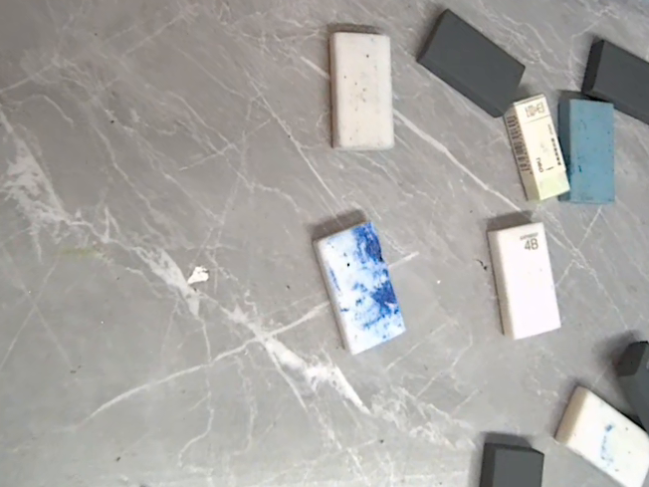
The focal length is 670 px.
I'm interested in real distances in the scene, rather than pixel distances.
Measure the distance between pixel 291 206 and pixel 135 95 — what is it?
71 mm

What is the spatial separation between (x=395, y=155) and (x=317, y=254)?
5.2 centimetres

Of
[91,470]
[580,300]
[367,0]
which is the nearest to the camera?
[91,470]

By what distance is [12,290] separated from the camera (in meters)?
0.242

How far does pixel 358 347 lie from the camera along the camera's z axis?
26.7cm

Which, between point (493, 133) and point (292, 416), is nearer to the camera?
point (292, 416)

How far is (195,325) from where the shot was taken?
0.259 metres

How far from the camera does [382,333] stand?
0.270m

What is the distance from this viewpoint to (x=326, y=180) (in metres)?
0.273

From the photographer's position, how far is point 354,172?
0.908ft

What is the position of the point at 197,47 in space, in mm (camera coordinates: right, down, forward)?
(-49, -73, 258)

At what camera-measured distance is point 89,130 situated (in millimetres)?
248

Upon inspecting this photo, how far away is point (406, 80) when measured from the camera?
283mm

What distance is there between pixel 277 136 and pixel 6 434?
5.34 inches

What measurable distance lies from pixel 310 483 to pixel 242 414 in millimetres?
37

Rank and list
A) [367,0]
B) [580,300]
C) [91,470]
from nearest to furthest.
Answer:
[91,470] → [367,0] → [580,300]

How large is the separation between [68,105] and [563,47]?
0.220 metres

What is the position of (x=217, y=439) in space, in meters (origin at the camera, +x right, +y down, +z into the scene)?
(-0.039, 0.066, 0.262)

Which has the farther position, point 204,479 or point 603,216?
point 603,216

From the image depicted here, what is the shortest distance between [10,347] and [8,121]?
7.3 centimetres

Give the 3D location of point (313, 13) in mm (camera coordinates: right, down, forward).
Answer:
(-5, -91, 271)

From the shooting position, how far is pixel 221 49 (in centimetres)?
26.0

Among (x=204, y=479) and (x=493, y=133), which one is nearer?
(x=204, y=479)
